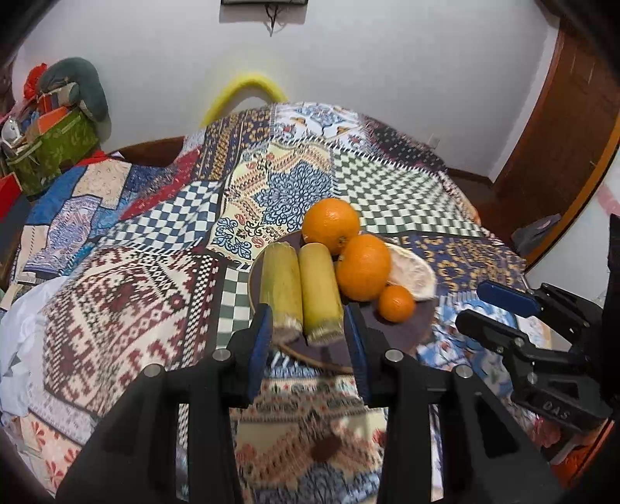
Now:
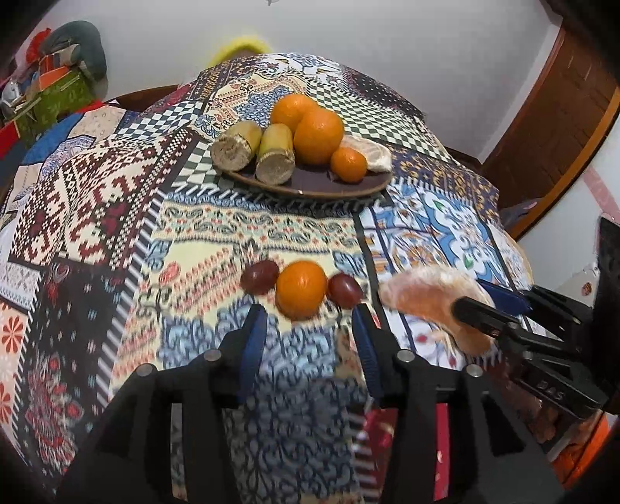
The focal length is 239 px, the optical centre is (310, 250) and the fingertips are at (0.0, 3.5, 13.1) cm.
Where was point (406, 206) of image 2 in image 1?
[446, 335]
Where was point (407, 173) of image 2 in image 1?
[447, 288]
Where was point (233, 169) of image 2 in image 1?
[283, 341]
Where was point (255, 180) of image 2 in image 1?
[308, 350]
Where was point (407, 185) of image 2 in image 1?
[447, 306]
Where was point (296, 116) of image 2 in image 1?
[334, 235]
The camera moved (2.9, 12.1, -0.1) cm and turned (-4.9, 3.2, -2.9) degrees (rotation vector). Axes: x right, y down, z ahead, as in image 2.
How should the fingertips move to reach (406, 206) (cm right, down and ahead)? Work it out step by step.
Match in image 1: (446, 335)
Lens distortion: too large to triangulate
Depth by eye ≈ 22.1 cm
Right of the camera ≈ 9.5 cm
Down from the camera ≈ -4.4 cm
Offset = (right, down, depth) - fingertips = (9.5, -4.4, 22.1) - (0.0, 3.5, 13.1) = (9.5, -7.9, 9.0) cm
Between the fingers? no
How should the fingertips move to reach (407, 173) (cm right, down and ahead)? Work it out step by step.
Match in image 1: (447, 288)
Lens distortion: too large to triangulate
Depth by eye ≈ 25.3 cm
Right of the camera ≈ 11.4 cm
Down from the camera ≈ -9.0 cm
Offset = (right, down, depth) - fingertips = (11.4, -9.0, 25.3) - (0.0, 3.5, 13.1) = (11.4, -12.5, 12.2) cm
Between the fingers? no
